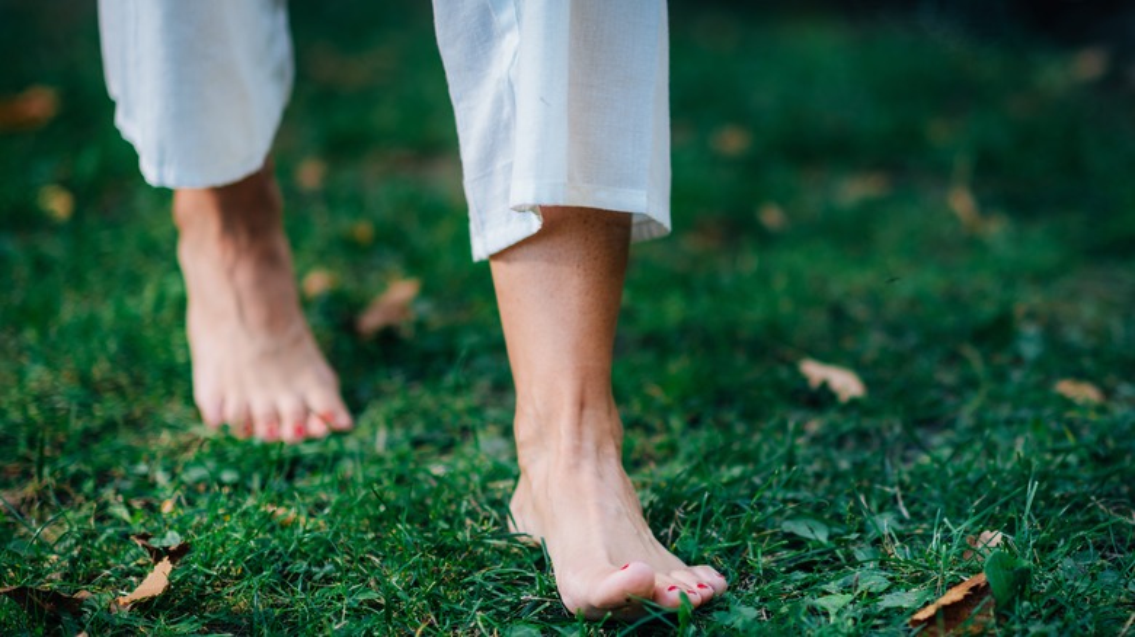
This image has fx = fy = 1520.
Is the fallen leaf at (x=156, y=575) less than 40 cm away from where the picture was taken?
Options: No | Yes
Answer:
No
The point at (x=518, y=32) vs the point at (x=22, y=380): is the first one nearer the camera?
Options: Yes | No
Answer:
Yes
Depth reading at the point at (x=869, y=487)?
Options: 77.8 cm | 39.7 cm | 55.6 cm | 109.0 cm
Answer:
109.0 cm
